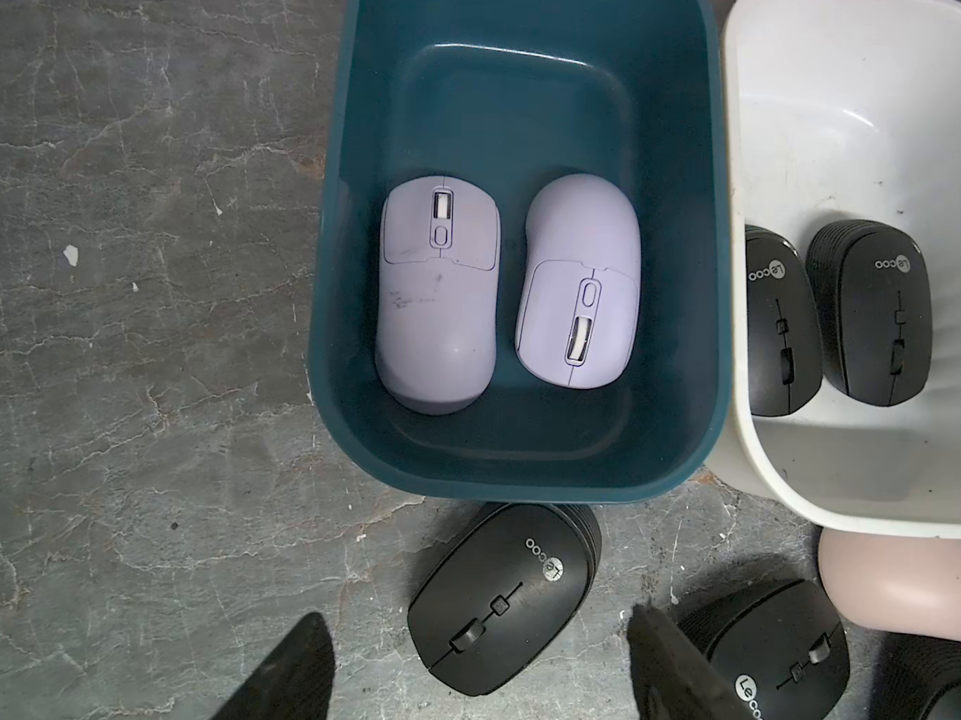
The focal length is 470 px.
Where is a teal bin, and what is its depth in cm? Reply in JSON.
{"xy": [509, 82], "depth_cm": 26.9}
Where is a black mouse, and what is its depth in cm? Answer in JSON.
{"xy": [500, 599], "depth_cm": 20.1}
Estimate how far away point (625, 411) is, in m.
0.24
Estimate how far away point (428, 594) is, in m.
0.21
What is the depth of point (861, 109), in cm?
28.3
